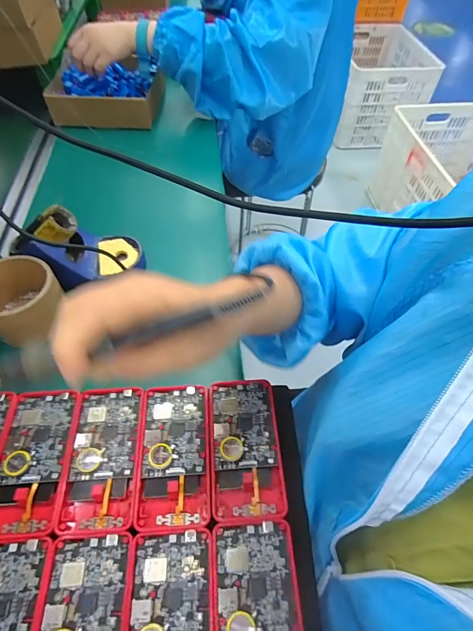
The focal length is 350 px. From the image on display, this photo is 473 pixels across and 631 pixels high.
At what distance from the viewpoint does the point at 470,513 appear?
191mm

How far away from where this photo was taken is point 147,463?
0.31m

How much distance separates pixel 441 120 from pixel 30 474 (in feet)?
6.24

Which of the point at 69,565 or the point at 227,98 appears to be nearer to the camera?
the point at 69,565

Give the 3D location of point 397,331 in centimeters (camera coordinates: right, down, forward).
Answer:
(11.2, 1.1, 24.3)

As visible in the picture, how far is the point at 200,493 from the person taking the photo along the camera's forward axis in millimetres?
297

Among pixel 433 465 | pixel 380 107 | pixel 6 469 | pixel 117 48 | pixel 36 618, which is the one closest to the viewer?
pixel 433 465

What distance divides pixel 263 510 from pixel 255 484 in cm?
2.1

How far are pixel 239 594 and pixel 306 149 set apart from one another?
981mm

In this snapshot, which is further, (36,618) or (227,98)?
(227,98)

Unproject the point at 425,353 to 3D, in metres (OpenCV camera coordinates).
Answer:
(0.121, 0.025, 0.224)

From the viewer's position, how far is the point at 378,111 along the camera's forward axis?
6.042 ft

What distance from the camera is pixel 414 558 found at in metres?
0.21

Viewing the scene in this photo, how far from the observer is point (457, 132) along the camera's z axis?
1.56 m

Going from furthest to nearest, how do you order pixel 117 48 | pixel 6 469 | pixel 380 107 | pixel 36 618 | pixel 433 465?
pixel 380 107 → pixel 117 48 → pixel 6 469 → pixel 36 618 → pixel 433 465

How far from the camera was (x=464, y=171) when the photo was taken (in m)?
1.65

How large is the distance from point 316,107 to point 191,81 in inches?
15.31

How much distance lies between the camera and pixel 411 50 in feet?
6.40

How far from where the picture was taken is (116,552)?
0.894 feet

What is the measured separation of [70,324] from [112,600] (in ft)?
0.72

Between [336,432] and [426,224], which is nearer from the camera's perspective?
[426,224]

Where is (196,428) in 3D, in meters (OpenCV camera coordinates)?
(-0.038, 0.106, 0.328)

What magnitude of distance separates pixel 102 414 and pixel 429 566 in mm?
278
